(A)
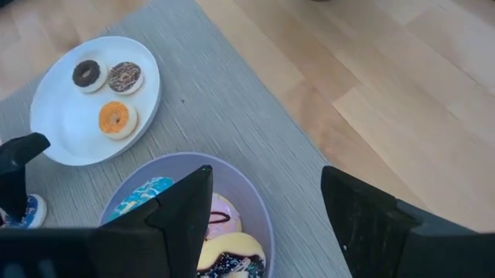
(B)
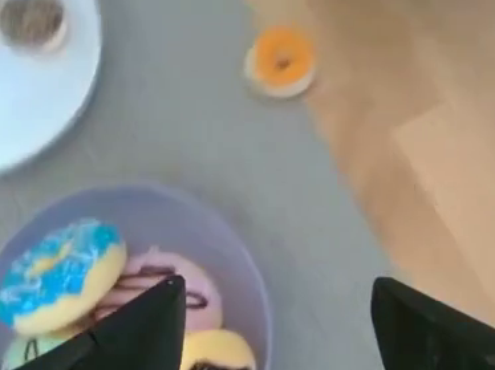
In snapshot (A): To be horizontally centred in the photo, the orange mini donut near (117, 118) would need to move right.
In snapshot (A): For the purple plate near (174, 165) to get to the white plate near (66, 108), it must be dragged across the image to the left.
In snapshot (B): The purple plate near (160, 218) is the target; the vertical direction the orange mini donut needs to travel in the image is down.
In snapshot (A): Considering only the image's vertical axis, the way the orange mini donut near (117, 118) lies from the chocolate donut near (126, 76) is down.
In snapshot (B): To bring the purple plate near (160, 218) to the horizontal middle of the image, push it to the right.
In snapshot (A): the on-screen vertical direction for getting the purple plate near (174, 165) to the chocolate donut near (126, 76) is up
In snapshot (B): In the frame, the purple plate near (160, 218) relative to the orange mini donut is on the left.
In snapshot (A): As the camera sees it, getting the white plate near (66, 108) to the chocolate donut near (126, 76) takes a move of 10.0 cm to the right, 4.2 cm up and 1.9 cm back.
